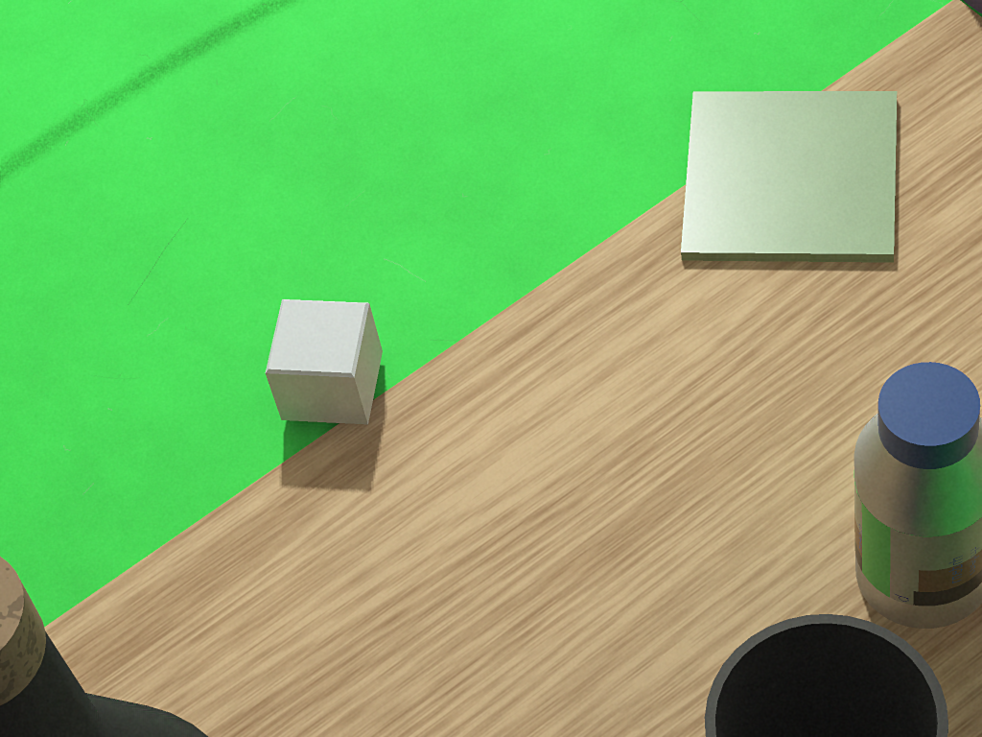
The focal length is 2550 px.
the tile at <791, 177> → the block at <324, 361> length: 188 millimetres
farthest of the point at <876, 78> and the bottle at <921, 498>: the point at <876, 78>
distance the bottle at <921, 498> to the point at <972, 394>: 35 millimetres
